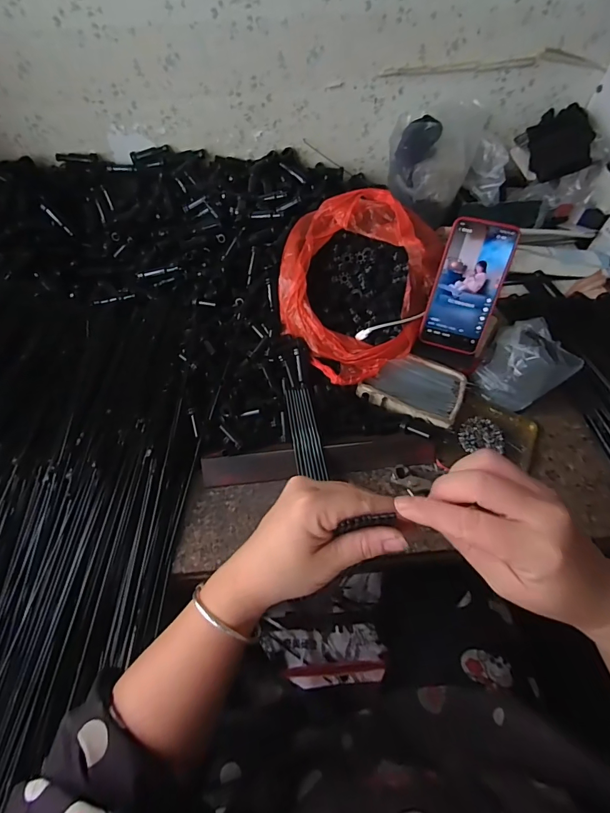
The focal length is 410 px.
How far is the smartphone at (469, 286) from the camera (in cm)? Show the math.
Edges: (488, 221), (448, 350)
True size across the line of sight ~ 17.3 cm
Size in the image = sqrt((488 - 448)**2 + (350 - 221)**2) = 135 px
Depth = focal length * true size / size in the image = 410 * 17.3 / 135 = 52.5 cm
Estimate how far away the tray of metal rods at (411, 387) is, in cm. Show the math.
Edges: (357, 386), (455, 419)
True size across the line of sight ~ 13.9 cm
Size in the image = sqrt((455 - 357)**2 + (419 - 386)**2) = 103 px
Depth = focal length * true size / size in the image = 410 * 13.9 / 103 = 55.3 cm
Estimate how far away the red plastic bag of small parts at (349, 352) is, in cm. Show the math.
Edges: (359, 189), (359, 384)
True size across the line of sight ~ 28.2 cm
Size in the image = 384 - 189 = 195 px
Depth = focal length * true size / size in the image = 410 * 28.2 / 195 = 59.3 cm
